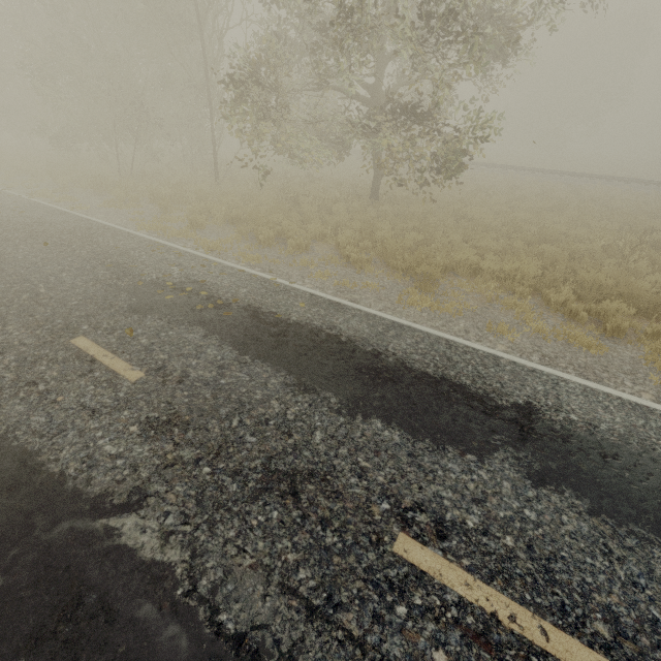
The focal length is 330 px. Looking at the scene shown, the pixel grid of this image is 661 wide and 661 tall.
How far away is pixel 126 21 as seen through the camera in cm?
1462

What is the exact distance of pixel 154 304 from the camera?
5781 mm

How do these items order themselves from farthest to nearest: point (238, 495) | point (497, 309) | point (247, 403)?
point (497, 309)
point (247, 403)
point (238, 495)

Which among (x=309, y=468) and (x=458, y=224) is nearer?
(x=309, y=468)

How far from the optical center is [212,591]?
2381 mm

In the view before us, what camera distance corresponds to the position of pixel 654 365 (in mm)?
5508

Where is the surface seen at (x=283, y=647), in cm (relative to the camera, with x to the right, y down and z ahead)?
(-31, 206, 215)

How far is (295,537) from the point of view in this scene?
2.71 metres

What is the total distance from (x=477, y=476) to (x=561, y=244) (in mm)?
10347

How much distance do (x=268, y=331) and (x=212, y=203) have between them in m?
8.64

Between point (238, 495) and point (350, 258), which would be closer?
point (238, 495)

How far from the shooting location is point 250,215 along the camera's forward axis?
10609mm

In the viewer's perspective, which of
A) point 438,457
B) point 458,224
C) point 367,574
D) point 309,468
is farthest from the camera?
point 458,224

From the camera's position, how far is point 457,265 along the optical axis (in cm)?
863

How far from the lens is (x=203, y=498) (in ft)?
9.64

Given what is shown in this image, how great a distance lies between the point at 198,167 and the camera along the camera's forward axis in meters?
18.8

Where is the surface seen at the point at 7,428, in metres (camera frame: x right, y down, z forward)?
(-3.37, 1.02, 3.45)

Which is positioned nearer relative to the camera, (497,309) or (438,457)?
(438,457)

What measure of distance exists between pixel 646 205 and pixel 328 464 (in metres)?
23.7

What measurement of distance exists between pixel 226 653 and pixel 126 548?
1097 millimetres

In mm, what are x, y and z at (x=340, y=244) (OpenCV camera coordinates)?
(268, -2353, 9016)
